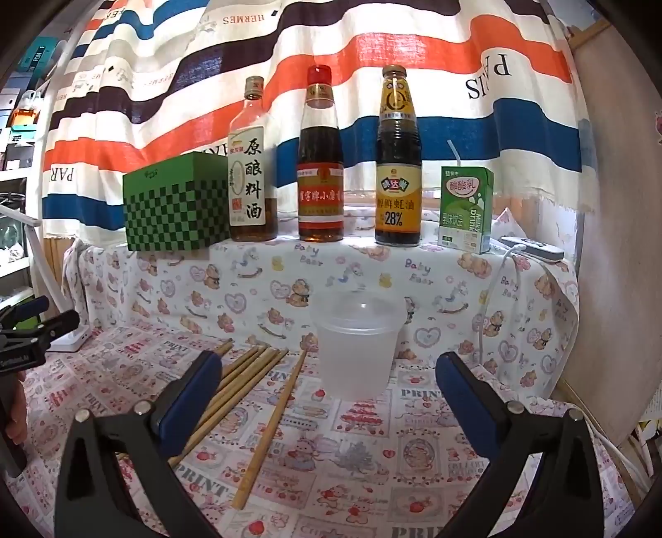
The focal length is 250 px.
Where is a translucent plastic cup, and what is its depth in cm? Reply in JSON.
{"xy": [359, 325], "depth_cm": 21.1}
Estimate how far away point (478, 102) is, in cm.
24.9
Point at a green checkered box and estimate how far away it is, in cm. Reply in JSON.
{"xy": [176, 200], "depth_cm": 28.4}
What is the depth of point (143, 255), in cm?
34.7
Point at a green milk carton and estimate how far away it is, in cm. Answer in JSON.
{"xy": [467, 187], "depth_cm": 26.3}
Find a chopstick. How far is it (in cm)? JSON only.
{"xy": [244, 488], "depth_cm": 13.4}
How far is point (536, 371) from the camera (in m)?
0.281
